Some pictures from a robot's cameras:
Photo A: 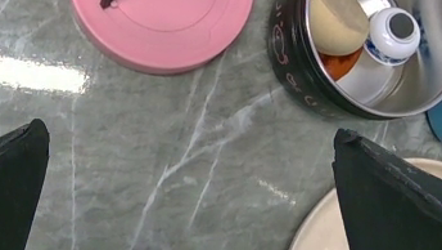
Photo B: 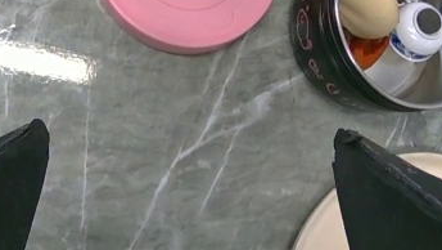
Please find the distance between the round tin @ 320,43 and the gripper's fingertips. ~174 millimeters
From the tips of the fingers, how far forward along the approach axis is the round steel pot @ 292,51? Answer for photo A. ~130 millimeters
